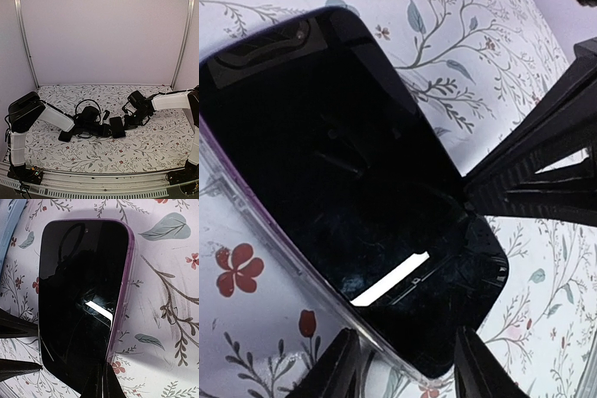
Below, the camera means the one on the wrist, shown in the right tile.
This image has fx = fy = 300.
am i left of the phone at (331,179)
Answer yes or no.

no

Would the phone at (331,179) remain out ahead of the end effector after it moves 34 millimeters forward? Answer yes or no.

no

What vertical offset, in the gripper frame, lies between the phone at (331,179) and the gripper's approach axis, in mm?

51 millimeters up

